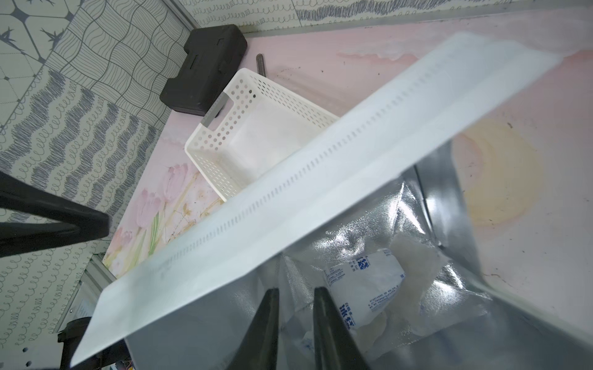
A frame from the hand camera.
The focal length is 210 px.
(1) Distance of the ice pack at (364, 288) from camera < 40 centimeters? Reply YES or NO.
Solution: YES
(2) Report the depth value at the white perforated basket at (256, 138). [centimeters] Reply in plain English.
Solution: Depth: 47.8 centimeters.
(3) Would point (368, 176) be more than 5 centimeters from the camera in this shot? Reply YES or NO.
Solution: YES
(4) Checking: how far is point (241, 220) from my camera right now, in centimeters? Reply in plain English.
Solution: The depth is 10.1 centimeters.
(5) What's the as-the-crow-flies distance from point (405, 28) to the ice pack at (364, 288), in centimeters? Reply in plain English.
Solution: That's roughly 44.9 centimeters.
